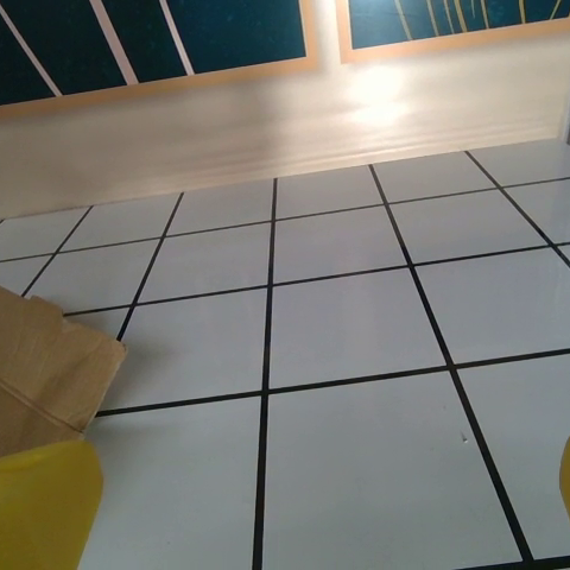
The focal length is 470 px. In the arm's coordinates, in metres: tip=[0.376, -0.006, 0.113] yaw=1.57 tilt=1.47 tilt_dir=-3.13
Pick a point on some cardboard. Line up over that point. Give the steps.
Cardboard: pixel (25, 382)
Where the gripper would land: below the picture
Error right in the picture ≈ -0.185 m
Error up in the picture ≈ 0.140 m
Picture right, in the arm's axes = (cos(yaw), sin(yaw)) = (cos(1.57), sin(1.57)) = (0.001, 1.000)
Picture up, in the arm's axes = (-sin(yaw), cos(yaw)) = (-1.000, 0.001)
Move = error right × picture right + error up × picture up = -0.185 × (0.001, 1.000) + 0.140 × (-1.000, 0.001) = (-0.140, -0.185) m
New position = tip + move = (0.376, -0.006) + (-0.140, -0.185) = (0.236, -0.191) m
Length of the move = √((-0.140)² + (-0.185)²) = 0.232 m
Lined up before the move (within 0.02 m)? 0.232 ≥ 0.02, so no
